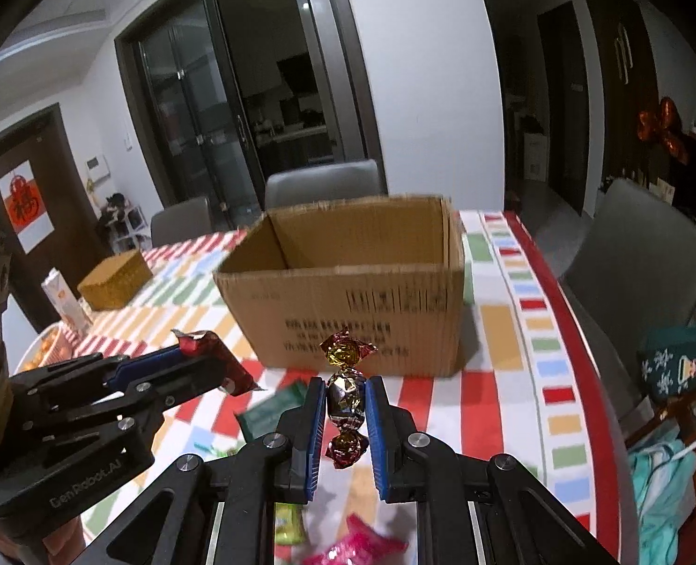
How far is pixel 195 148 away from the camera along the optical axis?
155.5 centimetres

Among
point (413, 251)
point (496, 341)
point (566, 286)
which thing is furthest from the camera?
point (566, 286)

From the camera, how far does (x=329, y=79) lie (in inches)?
50.70

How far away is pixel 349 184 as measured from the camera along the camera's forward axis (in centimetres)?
77.0

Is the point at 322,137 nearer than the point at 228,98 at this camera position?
No

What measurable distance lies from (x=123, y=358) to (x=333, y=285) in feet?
0.531

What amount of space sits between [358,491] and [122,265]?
751 mm

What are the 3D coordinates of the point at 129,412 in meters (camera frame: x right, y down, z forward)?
(-0.081, 0.046, 0.076)

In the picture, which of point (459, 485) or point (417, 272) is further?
point (417, 272)

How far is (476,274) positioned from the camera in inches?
16.70

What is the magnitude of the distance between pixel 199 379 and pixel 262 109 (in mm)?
4081

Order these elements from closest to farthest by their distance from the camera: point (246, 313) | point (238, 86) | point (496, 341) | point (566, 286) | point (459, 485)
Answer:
1. point (459, 485)
2. point (246, 313)
3. point (496, 341)
4. point (566, 286)
5. point (238, 86)

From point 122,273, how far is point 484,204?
1.498 m

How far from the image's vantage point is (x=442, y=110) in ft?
3.535

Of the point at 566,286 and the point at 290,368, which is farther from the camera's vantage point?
the point at 566,286

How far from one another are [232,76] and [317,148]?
6.756 ft

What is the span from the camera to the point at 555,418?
0.212 meters

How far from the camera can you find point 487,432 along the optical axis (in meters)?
0.226

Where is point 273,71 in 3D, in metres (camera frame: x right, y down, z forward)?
(-0.889, -2.629, 2.777)

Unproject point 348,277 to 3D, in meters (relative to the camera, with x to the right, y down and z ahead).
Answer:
(0.000, -0.004, 0.222)

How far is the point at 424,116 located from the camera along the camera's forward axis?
1.116 metres

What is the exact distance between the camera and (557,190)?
2.452 meters

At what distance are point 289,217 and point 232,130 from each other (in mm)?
1499
